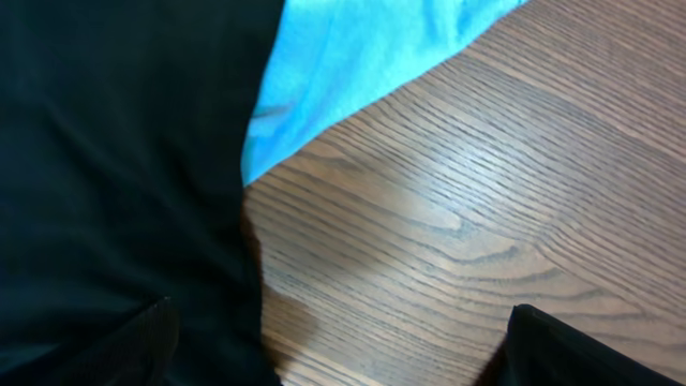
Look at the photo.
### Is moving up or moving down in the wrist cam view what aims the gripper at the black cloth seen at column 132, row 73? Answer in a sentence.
From the wrist cam's viewpoint, getting the tool on the black cloth seen at column 132, row 73 means going up.

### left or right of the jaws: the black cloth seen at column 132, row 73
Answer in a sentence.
The side of the gripper that the black cloth seen at column 132, row 73 is on is the left.

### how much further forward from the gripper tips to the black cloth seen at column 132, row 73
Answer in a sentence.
Looking down the gripper's axis, the fingertips are behind the black cloth seen at column 132, row 73 by 0.132 m.

